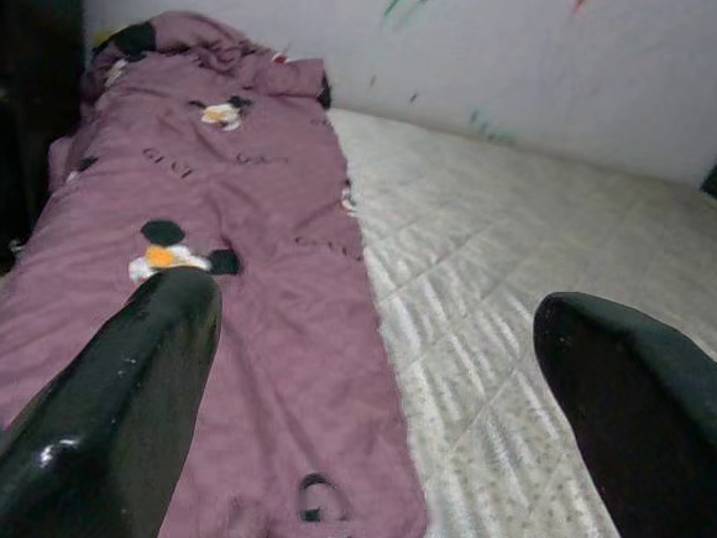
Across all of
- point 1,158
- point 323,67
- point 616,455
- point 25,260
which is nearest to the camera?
point 616,455

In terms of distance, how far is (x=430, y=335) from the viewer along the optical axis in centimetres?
65.3

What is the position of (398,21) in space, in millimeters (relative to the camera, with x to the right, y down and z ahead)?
(96, -596, 1205)

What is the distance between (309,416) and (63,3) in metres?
0.945

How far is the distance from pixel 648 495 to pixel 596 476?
0.045 feet

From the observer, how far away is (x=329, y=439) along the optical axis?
1.482ft

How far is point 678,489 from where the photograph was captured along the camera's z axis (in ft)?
0.208

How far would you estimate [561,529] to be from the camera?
0.477 meters

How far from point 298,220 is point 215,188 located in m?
0.139

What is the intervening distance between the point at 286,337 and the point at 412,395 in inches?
6.12

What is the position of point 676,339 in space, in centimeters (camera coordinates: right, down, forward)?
(4.7, 1.0, 7.4)

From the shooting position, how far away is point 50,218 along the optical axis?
63.0 centimetres

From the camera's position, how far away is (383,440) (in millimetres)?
451

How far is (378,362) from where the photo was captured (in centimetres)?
54.9

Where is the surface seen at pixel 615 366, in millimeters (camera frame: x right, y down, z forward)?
(39, 15, 76)

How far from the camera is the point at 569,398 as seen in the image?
0.298 feet

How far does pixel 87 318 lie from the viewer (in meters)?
0.497

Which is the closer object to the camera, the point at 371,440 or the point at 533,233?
the point at 371,440

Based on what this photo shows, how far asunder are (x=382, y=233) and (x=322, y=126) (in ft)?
1.102

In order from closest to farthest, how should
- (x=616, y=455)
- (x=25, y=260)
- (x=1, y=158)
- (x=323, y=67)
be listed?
1. (x=616, y=455)
2. (x=25, y=260)
3. (x=1, y=158)
4. (x=323, y=67)

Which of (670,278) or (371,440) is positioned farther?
(670,278)

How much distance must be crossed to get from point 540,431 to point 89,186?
0.659 meters

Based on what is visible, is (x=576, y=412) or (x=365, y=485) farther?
(x=365, y=485)
